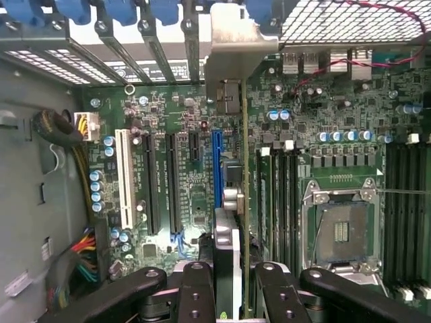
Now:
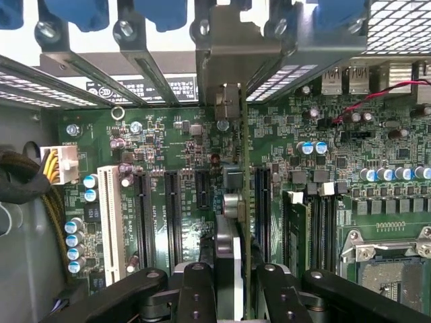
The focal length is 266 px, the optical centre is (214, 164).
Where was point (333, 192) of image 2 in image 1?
[292, 147]
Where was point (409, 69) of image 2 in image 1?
[345, 54]
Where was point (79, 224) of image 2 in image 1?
[100, 175]
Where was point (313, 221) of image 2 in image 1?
[280, 173]
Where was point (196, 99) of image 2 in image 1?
[189, 79]
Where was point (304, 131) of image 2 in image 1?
[272, 103]
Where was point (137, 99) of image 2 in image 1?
[145, 79]
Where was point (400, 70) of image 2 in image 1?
[338, 55]
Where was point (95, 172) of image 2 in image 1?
[113, 134]
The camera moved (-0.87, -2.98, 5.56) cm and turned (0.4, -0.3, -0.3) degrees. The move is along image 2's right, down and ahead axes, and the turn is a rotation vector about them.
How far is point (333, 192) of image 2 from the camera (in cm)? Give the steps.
In image 1: (292, 147)
Lens distortion: small
With the camera's turn undone = (292, 147) rotated by (-0.4, 0.3, 0.3) degrees = (294, 149)
Shift in y = 149 - 192 = -43 px
Pixels from centre = 149 - 164 = -15 px
Depth = (focal length * move down - pixels from centre * move ahead) / shift = (266 * (-2.98) - (-15) * 5.56) / (-43) = (-792.68 - (-83.4)) / (-43) = -709.28 / (-43) = 16.5 cm
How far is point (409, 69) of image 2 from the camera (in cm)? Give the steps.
In image 1: (345, 54)
Lens distortion: small
With the camera's turn undone = (345, 54) rotated by (-0.4, 0.3, 0.3) degrees = (347, 57)
Shift in x = 347 - 409 = -62 px
Pixels from centre = 347 - 214 = 133 px
Depth = (focal length * move right - pixels from centre * move ahead) / shift = (266 * (-0.87) - 133 * 5.56) / (-62) = (-231.42 - 739.48) / (-62) = -970.9 / (-62) = 15.7 cm
